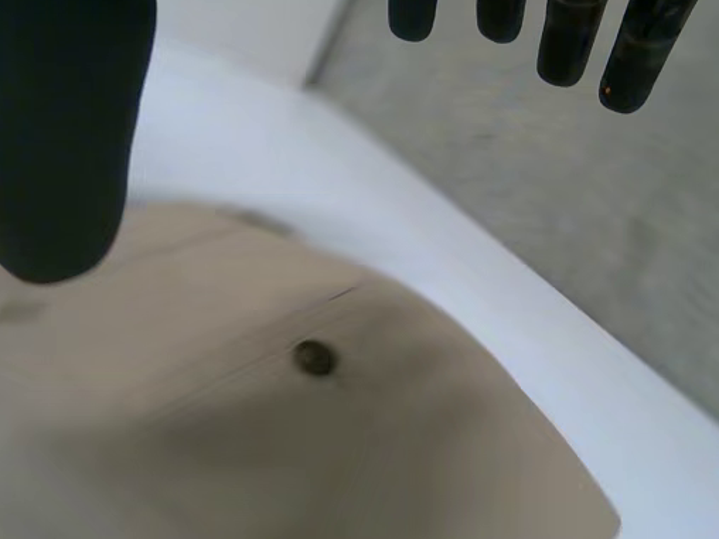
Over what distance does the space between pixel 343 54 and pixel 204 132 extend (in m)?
0.363

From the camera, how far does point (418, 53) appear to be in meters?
0.793

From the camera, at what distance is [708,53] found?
1.753 feet

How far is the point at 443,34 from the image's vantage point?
2.498 feet

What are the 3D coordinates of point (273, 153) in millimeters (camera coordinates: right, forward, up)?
(-101, 661, 138)

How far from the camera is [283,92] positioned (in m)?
0.846

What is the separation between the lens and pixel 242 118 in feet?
2.311

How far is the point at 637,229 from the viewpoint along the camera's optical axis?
59.0 centimetres

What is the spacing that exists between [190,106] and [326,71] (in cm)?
32.6

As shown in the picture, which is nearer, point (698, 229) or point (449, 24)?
point (698, 229)

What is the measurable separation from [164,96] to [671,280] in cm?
61.0

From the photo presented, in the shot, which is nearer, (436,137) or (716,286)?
(716,286)

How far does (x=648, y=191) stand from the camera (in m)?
0.580

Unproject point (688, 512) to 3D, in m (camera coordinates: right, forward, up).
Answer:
(0.258, 0.430, -0.191)

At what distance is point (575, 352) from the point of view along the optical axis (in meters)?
0.548

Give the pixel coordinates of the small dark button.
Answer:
[314, 358]

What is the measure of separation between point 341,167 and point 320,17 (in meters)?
0.326
